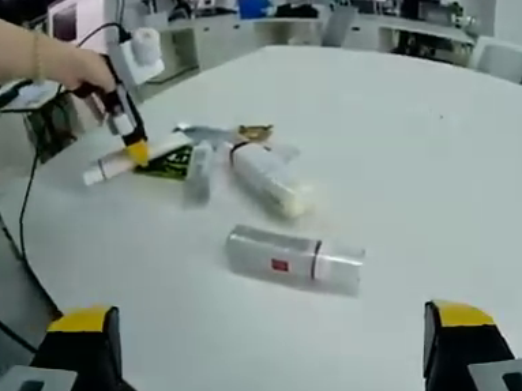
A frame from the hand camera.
### Checking: how far is the small bottle at column 258, row 254 from my camera right now? A rough figure will do.
25 cm

### longest dimension the small bottle at column 258, row 254
A rough figure will do.
12 cm

